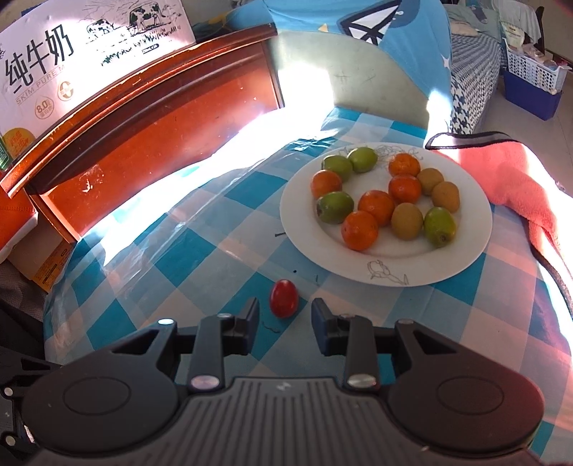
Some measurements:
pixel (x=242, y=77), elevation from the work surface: 9.2 cm.
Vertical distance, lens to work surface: 17.6 cm.
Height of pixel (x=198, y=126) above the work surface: 5.2 cm.
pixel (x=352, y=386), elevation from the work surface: 11.0 cm.
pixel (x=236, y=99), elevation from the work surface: 5.9 cm.
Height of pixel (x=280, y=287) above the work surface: 1.7 cm.
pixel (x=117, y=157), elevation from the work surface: 8.5 cm.
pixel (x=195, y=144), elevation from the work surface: 2.7 cm.
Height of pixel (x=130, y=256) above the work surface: 0.0 cm.
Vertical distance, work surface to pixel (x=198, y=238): 0.0 cm.
